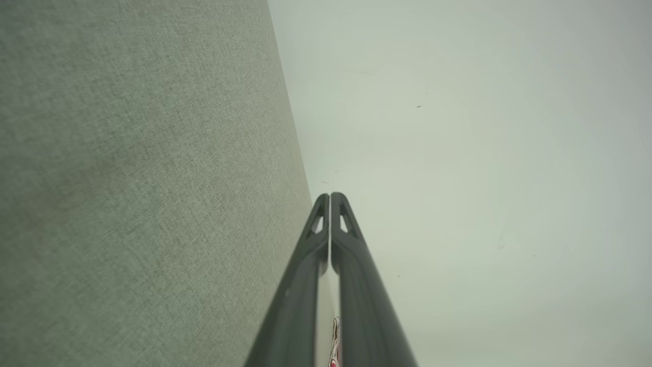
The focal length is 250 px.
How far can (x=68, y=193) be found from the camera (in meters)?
0.119

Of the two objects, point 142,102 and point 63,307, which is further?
point 142,102

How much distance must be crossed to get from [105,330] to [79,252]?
4.7cm

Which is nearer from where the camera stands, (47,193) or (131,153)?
(47,193)

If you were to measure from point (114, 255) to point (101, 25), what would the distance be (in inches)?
5.28

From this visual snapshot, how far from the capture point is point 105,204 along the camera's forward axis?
13.6 centimetres

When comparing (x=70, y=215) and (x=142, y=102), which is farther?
(x=142, y=102)

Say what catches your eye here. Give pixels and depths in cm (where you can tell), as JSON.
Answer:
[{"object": "pale wall", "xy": [484, 152]}, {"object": "counter", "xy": [127, 179], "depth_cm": 14.6}]

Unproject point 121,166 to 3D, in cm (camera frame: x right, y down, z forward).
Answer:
(-12.0, -1.7, 14.3)

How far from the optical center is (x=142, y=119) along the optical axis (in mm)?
155

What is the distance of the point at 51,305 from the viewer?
0.111 meters

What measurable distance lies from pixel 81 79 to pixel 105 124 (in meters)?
0.025

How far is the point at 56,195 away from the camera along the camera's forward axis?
0.114 metres

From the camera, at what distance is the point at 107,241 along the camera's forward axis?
137mm

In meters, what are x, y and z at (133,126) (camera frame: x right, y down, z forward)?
(-0.118, -0.042, 0.149)

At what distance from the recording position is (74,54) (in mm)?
123

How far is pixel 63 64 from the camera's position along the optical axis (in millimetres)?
119

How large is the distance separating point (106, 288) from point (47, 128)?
0.289 ft
